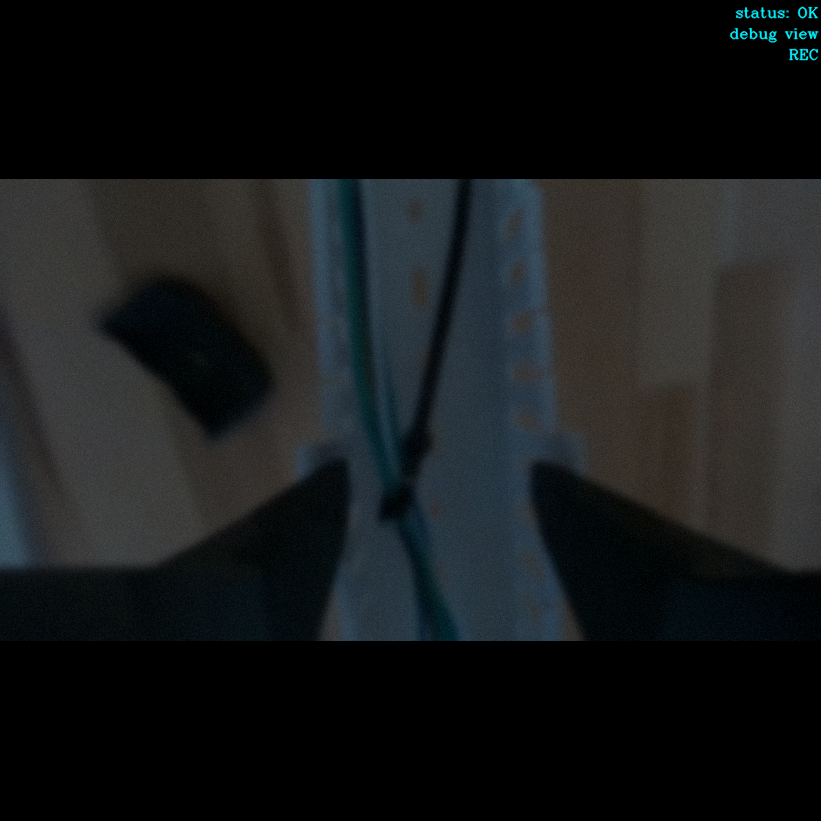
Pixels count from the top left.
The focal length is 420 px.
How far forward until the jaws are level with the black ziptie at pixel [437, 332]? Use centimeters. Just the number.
8.5
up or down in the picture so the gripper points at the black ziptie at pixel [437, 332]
up
